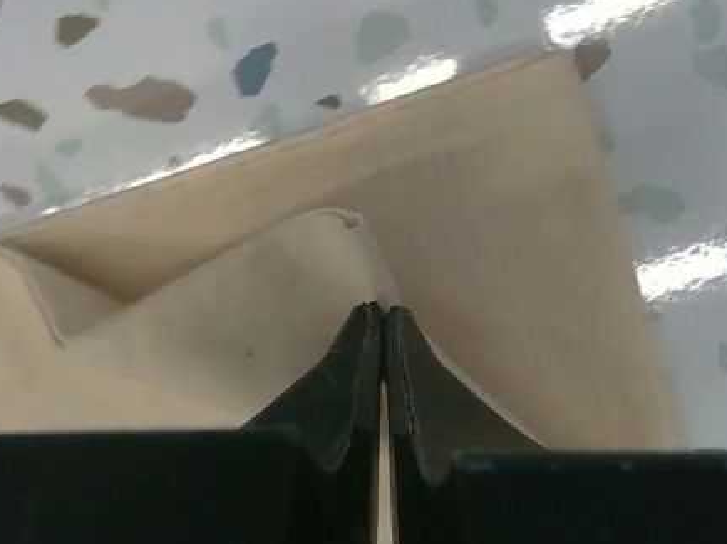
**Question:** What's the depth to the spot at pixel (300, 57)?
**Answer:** 17.0 cm

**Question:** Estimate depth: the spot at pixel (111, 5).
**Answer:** 17.4 cm

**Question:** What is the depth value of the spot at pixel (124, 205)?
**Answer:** 18.9 cm

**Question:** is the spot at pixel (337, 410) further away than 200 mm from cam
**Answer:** Nope

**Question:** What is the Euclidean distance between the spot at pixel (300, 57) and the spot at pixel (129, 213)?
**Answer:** 6.6 cm

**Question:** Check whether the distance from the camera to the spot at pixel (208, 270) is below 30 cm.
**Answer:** Yep

